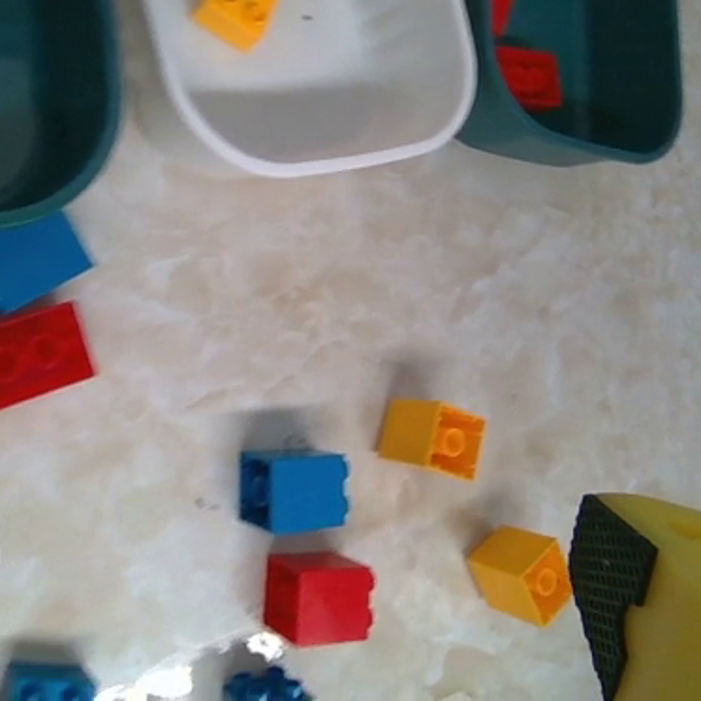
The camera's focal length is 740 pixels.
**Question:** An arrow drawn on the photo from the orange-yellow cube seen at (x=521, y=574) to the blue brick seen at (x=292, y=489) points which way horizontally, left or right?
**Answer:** left

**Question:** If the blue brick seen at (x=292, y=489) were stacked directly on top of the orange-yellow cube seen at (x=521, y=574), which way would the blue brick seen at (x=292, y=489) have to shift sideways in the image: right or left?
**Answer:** right

